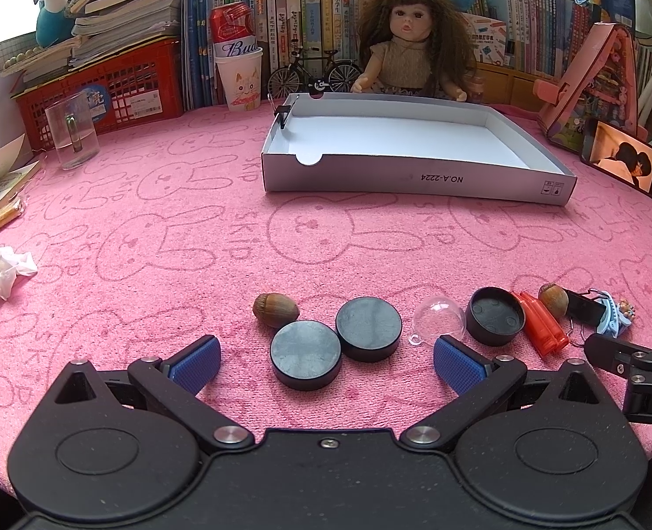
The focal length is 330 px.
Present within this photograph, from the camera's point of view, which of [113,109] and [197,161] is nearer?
[197,161]

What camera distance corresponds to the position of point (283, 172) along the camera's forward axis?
25.5 centimetres

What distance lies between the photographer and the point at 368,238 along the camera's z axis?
22.4 centimetres

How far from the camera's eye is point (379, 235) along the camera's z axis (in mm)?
227

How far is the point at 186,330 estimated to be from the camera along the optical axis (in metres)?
0.17

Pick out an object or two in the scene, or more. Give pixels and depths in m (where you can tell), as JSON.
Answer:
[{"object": "black cap", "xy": [496, 315], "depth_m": 0.162}, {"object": "acorn", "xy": [275, 310], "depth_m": 0.160}, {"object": "counter", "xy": [163, 229], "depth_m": 0.236}, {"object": "clear dome", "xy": [439, 320]}]

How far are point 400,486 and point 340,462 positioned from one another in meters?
0.01

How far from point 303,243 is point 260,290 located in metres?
0.05

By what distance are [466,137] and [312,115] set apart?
0.21 metres

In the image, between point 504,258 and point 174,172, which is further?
point 174,172

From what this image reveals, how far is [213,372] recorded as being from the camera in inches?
5.48

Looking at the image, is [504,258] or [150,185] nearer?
[504,258]

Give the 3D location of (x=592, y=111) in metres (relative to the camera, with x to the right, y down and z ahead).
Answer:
(0.426, -0.244, 0.350)

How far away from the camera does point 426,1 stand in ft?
1.13

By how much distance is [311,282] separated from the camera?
0.20 metres

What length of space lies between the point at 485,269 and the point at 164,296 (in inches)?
8.19

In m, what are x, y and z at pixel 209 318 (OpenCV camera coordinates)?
(-0.065, 0.030, 0.174)

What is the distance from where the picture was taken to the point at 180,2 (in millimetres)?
381
